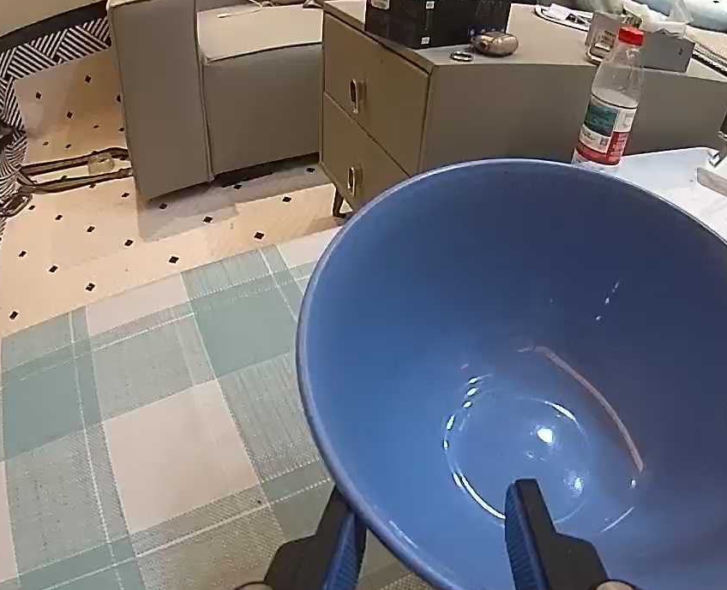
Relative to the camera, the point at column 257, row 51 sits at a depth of 42.0 inches.
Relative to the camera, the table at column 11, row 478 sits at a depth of 9.6 inches.
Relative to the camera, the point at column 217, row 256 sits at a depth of 42.7 inches.
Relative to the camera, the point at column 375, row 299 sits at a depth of 6.7 inches.
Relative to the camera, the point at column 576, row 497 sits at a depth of 6.8 inches.
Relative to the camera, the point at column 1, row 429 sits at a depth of 10.5 inches.
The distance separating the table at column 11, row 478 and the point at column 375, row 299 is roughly 9.7 inches.
